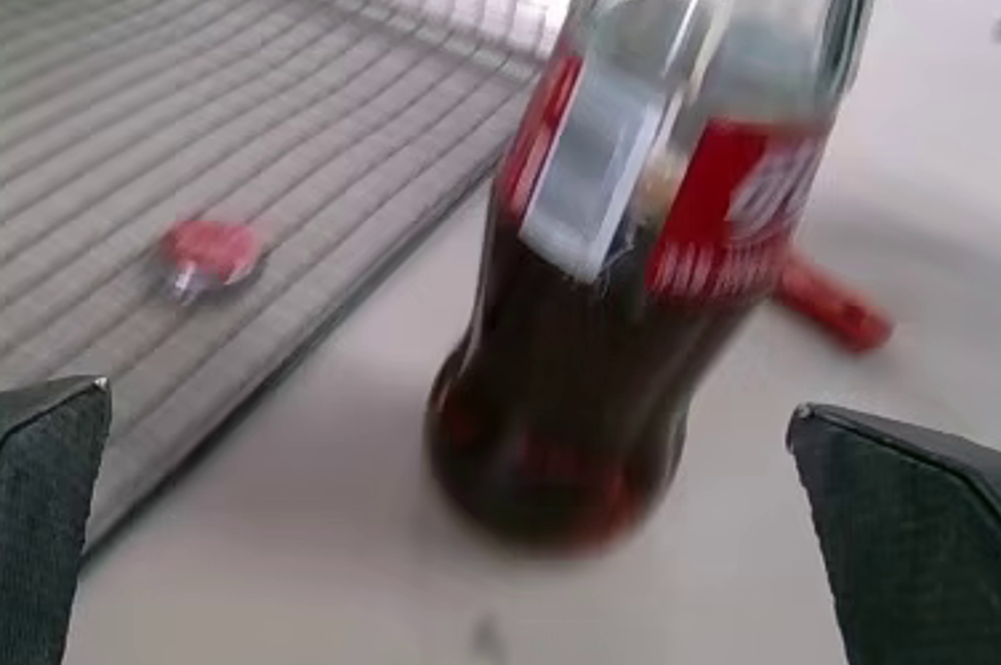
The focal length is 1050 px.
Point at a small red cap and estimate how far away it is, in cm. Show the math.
Location: (208, 256)
Edge pixels: (172, 265), (256, 240)
Size in the image = sqrt((256 - 172)^2 + (265 - 240)^2) = 88 px
True size: about 2.3 cm
Distance from the camera = focal length * true size / size in the image = 1050 * 2.3 / 88 = 27.4 cm
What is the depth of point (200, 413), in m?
0.23
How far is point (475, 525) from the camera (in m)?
0.22
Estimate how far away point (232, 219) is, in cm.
29.0
